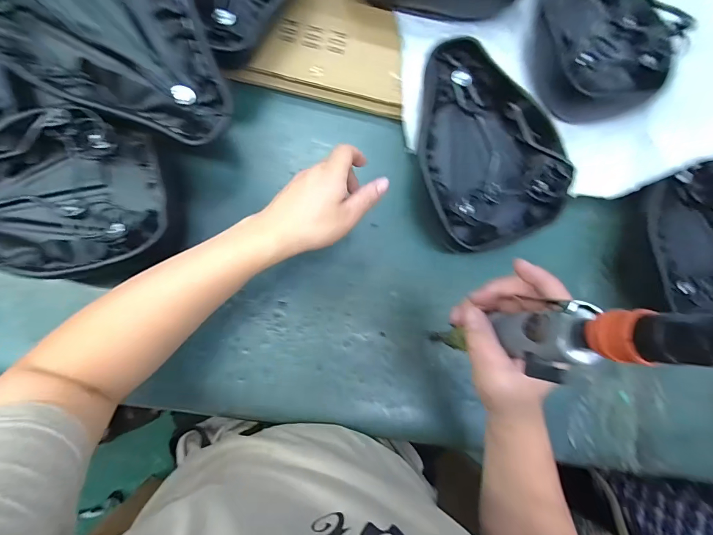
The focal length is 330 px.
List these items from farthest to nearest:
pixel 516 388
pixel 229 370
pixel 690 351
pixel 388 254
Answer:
pixel 388 254, pixel 229 370, pixel 516 388, pixel 690 351

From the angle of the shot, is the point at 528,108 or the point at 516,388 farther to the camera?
the point at 528,108

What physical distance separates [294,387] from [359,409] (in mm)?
88

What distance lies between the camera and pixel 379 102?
476 mm

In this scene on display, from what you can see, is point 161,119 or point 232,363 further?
point 232,363

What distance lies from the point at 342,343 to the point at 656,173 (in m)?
0.49

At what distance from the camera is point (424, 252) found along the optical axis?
1.532ft

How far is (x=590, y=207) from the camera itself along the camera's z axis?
496 mm

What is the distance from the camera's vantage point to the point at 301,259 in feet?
1.48

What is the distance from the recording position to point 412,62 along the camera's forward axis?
47.7cm

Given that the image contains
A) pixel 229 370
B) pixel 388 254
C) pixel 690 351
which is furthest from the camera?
pixel 388 254

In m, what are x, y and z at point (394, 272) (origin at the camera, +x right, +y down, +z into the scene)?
(0.053, 0.007, 0.462)

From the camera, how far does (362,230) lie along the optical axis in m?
0.47

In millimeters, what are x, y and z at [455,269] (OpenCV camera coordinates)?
(137, 3, 458)

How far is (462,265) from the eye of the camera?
453 mm

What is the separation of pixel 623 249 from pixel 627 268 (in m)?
0.03

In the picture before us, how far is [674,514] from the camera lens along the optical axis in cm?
56.4

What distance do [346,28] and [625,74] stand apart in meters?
0.41

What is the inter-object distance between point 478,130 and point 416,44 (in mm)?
169

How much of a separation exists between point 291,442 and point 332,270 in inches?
8.29

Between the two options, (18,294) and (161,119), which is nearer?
(161,119)

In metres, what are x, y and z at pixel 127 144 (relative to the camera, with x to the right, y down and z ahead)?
(-0.266, -0.143, 0.386)

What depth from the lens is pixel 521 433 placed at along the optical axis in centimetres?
30.3
